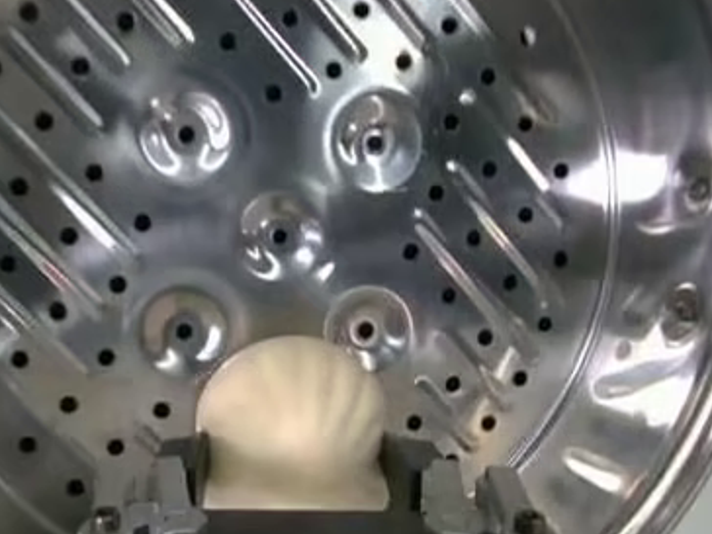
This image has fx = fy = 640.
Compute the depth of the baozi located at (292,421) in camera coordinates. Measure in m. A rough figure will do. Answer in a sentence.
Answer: The camera sees the baozi located at (292,421) at a depth of 0.22 m.
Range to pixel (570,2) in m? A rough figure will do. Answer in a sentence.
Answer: The range from the camera to pixel (570,2) is 0.26 m.
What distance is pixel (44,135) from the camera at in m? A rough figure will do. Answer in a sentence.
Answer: In camera coordinates, pixel (44,135) has a depth of 0.22 m.
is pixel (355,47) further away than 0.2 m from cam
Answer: yes
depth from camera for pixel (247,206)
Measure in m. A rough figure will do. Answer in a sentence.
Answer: The camera's distance to pixel (247,206) comes out to 0.24 m.
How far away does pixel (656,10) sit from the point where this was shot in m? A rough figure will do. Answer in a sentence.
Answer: The z-distance from the camera to pixel (656,10) is 0.23 m.
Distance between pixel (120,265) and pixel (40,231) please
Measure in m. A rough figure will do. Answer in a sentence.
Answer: As the crow flies, pixel (120,265) to pixel (40,231) is 0.03 m.
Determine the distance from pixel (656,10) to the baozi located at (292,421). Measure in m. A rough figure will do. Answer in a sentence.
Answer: The real-world distance between pixel (656,10) and the baozi located at (292,421) is approximately 0.18 m.
